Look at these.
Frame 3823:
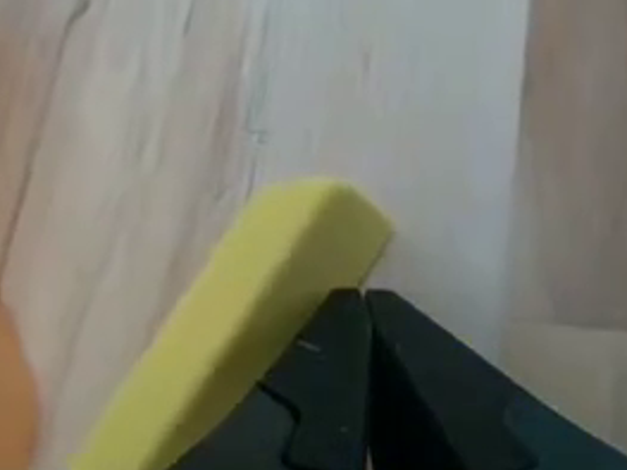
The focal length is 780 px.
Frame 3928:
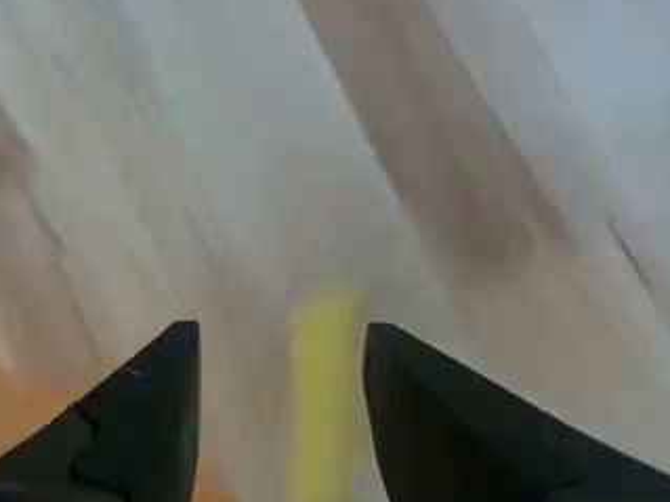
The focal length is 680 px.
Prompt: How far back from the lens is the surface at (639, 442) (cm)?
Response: 15.7

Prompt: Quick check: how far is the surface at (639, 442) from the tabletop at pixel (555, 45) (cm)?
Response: 8.6

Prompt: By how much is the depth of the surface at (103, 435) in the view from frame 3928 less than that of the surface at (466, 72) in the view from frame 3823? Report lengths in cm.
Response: 5.3

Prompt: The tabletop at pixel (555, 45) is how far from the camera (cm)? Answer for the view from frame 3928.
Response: 15.1

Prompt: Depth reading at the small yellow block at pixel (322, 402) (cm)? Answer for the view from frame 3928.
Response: 17.3

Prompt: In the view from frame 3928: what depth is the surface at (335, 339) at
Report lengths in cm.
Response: 17.1

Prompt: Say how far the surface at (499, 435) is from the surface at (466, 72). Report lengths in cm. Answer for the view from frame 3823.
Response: 6.7

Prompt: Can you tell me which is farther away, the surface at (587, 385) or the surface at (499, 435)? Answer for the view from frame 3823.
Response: surface at (587, 385)

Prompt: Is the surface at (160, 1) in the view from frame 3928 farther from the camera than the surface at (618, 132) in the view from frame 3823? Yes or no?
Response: Yes

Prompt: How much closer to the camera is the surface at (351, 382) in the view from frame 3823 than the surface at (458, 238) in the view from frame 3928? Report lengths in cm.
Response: 8.4

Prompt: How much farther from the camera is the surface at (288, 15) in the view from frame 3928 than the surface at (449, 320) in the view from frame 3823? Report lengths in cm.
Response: 5.6

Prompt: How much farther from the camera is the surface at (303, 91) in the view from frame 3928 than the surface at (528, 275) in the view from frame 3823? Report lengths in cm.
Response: 6.0

